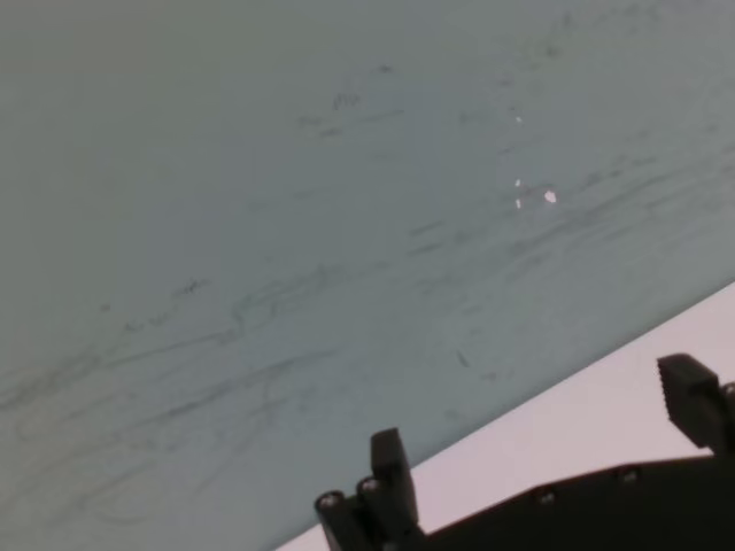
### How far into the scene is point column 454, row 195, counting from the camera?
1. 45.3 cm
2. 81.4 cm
1.

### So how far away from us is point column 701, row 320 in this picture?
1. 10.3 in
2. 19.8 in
2.

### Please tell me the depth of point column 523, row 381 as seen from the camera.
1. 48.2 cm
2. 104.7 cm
1.

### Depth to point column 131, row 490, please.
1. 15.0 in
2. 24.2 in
1.

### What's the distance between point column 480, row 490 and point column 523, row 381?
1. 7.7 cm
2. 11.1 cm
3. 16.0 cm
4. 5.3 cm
2.

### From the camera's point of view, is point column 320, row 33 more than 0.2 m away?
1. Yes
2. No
1.

